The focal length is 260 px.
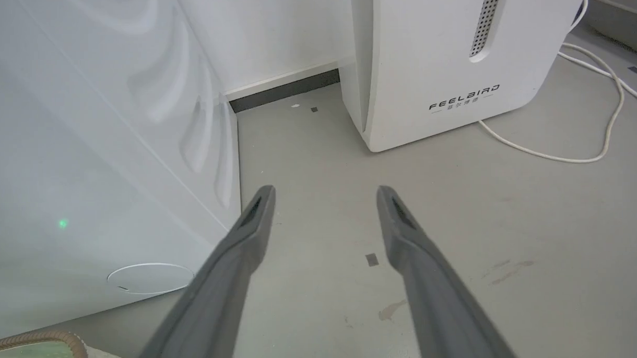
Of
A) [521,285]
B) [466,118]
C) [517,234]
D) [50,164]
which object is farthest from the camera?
[466,118]

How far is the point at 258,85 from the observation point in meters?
0.723

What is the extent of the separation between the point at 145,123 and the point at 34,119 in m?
0.100

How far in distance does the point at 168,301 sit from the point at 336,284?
0.956ft

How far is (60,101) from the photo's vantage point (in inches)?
7.09

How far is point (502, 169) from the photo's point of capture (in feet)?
1.584

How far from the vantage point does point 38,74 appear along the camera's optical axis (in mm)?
166

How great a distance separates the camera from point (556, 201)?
0.422m

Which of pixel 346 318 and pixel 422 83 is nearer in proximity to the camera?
pixel 346 318

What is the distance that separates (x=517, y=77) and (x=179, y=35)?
643 mm

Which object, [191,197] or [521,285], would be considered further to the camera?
[521,285]

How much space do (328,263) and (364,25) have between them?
15.06 inches

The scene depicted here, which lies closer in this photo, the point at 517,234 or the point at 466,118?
the point at 517,234

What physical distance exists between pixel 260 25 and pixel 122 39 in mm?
407

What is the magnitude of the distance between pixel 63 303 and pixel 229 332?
513mm

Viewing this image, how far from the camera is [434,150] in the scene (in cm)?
54.3

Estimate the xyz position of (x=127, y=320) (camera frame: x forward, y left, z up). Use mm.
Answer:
(437, 333, -246)

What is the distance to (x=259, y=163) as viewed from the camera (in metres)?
0.627

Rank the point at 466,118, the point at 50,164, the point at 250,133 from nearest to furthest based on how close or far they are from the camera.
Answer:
1. the point at 50,164
2. the point at 466,118
3. the point at 250,133

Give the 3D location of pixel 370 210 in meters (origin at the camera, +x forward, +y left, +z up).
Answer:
(0.489, -0.100, -0.059)

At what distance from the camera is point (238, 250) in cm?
7.7

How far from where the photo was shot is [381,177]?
1.732 ft

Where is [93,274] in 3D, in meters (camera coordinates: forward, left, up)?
(0.342, 0.307, -0.130)
